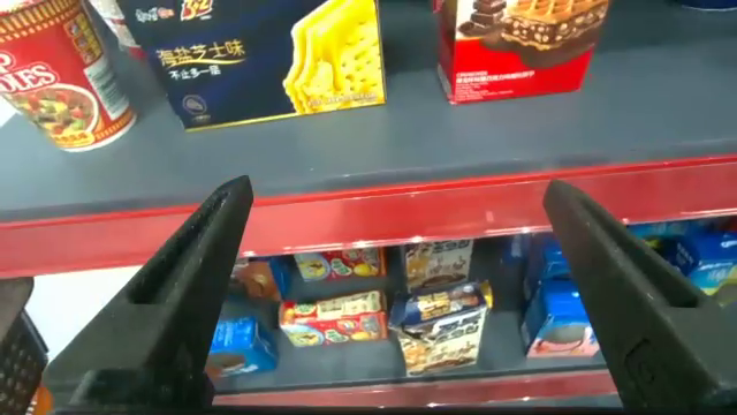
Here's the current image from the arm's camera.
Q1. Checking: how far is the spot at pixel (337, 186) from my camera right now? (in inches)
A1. about 9.9 in

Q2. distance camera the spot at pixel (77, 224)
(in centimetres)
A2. about 25.5 cm

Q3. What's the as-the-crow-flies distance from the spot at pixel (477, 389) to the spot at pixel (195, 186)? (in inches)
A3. about 19.5 in

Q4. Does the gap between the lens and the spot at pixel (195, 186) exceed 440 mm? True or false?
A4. false

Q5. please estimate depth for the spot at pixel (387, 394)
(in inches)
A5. about 21.9 in

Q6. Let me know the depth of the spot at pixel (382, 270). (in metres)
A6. about 0.626 m

